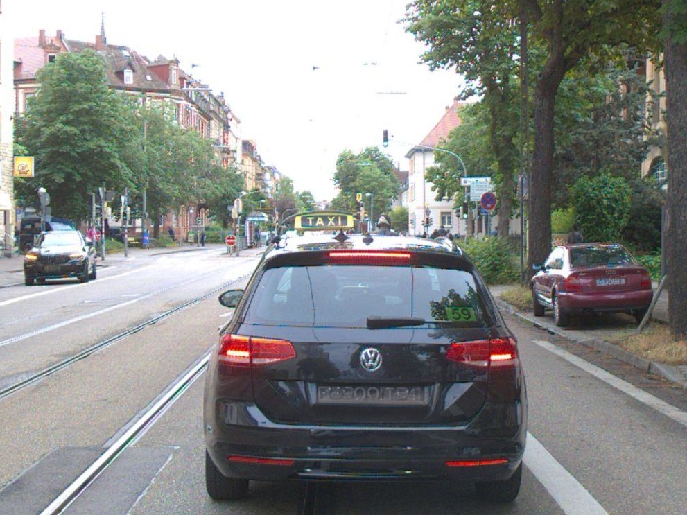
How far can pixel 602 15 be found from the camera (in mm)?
24892

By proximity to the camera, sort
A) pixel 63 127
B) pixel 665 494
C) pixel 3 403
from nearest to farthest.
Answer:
pixel 665 494, pixel 3 403, pixel 63 127

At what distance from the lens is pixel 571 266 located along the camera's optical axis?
19842 millimetres

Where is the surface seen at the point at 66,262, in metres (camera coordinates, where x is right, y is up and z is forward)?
(-8.84, -0.15, 35.92)

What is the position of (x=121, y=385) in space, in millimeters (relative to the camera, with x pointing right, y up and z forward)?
(-2217, -1216, 11301)

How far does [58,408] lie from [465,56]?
26.7 m

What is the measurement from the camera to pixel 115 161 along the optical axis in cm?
7641

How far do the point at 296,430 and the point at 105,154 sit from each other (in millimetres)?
74279

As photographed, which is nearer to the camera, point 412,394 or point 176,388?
point 412,394

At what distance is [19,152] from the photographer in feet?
216

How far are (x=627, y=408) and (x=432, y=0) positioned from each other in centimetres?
2525

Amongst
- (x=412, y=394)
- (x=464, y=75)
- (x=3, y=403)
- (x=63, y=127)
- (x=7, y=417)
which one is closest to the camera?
(x=412, y=394)

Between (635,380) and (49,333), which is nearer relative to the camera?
(635,380)

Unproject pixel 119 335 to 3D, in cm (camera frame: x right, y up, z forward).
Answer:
(-334, -110, 1682)

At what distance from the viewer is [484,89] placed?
1384 inches

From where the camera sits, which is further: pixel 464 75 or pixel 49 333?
pixel 464 75

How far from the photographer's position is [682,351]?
44.1 ft

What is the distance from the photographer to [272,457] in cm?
551

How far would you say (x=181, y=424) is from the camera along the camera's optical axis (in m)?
8.90

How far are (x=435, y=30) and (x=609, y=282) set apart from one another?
16.3 metres

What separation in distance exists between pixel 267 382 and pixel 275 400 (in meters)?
0.09

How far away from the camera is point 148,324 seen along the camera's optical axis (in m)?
19.0

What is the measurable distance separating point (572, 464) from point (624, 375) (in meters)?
5.64
